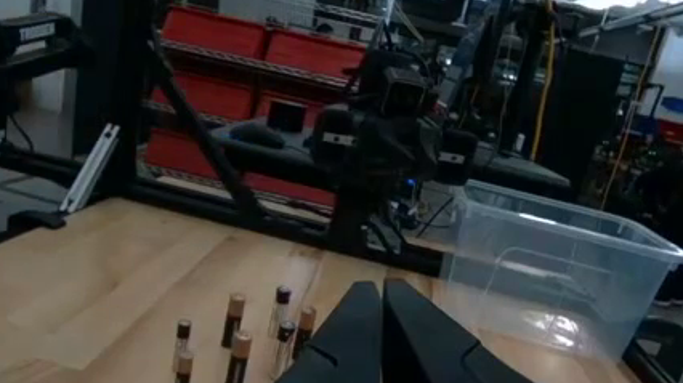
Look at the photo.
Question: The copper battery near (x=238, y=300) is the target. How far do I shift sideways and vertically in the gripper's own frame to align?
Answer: 0.081 metres left, 0.174 metres down

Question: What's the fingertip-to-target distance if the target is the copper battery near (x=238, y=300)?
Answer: 0.362 metres

